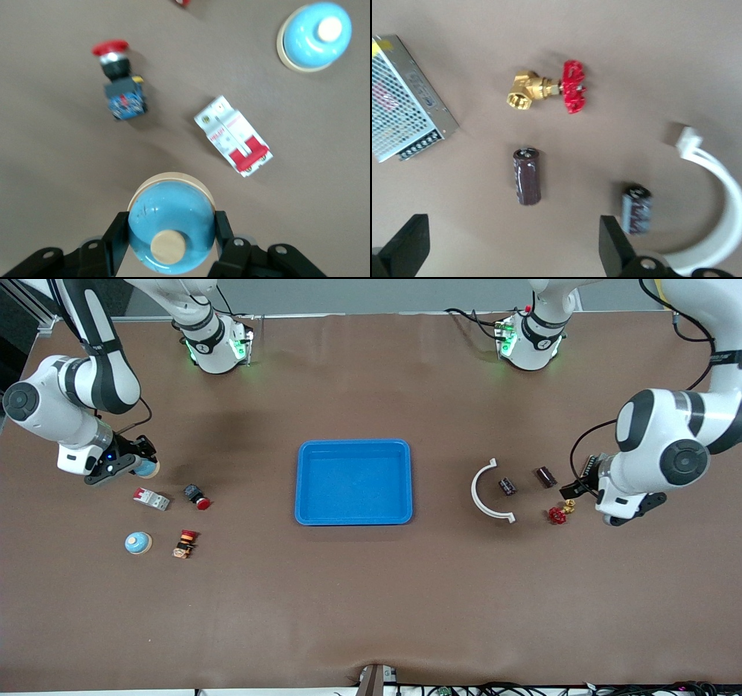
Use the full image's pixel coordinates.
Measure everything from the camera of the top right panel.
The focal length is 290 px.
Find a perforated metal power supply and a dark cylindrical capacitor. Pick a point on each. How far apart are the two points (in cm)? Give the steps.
Perforated metal power supply: at (389, 98), depth ≈ 31.7 cm
Dark cylindrical capacitor: at (528, 175), depth ≈ 32.6 cm
Difference across the image ≈ 17.6 cm
Depth difference = 32.6 − 31.7 = 0.9 cm
Distance = √(difference across the image² + depth difference²) = √(17.6² + 0.9²) = 17.6 cm
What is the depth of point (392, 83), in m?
0.31
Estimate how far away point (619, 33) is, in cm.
27.7
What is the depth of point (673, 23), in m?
0.26
